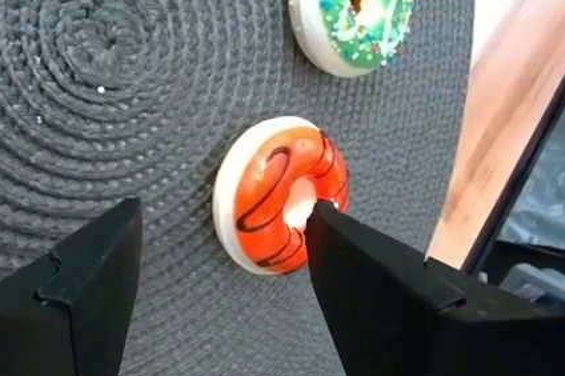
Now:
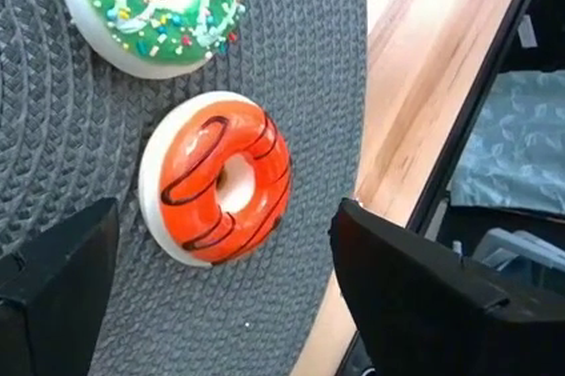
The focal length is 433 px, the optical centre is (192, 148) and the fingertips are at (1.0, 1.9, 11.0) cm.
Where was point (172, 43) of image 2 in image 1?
[366, 51]
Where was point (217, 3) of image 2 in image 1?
[395, 24]
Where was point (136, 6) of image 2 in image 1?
[350, 22]
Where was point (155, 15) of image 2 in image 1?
[359, 29]
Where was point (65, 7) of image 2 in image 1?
[290, 18]
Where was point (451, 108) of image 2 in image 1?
[525, 132]
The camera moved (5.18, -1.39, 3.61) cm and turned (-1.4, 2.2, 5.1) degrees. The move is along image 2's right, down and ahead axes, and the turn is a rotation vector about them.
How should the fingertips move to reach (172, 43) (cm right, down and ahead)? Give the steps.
In image 1: (366, 51)
Lens distortion: small
With the camera's turn undone = (366, 51) rotated by (1.4, -2.2, -5.1) degrees = (338, 27)
Parallax in x = 338 - 172 = 166 px
Pixels from centre = 338 - 192 = 146 px
Depth = (focal length * move right - pixels from centre * move ahead) / parallax = (433 * 5.18 - 146 * 3.61) / 166 = (2242.94 - 527.06) / 166 = 1715.88 / 166 = 10.3 cm
Right of the camera = (x - centre x) * depth / focal length = (172 - 192) * 10.3 / 433 = -0.5 cm
Down from the camera = (y - centre y) * depth / focal length = (43 - 148) * 10.3 / 433 = -2.5 cm
Offset = (right, down, depth) - fingertips = (-0.5, -2.5, 10.3) - (1.0, 1.9, 11.0) = (-1.5, -4.4, -0.7) cm
Between the fingers? no
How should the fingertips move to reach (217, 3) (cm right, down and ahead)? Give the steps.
In image 1: (395, 24)
Lens distortion: small
With the camera's turn undone = (395, 24) rotated by (1.4, -2.2, -5.1) degrees = (364, -2)
Parallax in x = 364 - 217 = 147 px
Pixels from centre = 364 - 192 = 172 px
Depth = (focal length * move right - pixels from centre * move ahead) / parallax = (433 * 5.18 - 172 * 3.61) / 147 = (2242.94 - 620.92) / 147 = 1622.02 / 147 = 11.0 cm
Right of the camera = (x - centre x) * depth / focal length = (217 - 192) * 11.0 / 433 = 0.6 cm
Down from the camera = (y - centre y) * depth / focal length = (3 - 148) * 11.0 / 433 = -3.7 cm
Offset = (right, down, depth) - fingertips = (0.6, -3.7, 11.0) - (1.0, 1.9, 11.0) = (-0.4, -5.6, 0.0) cm
Between the fingers? no
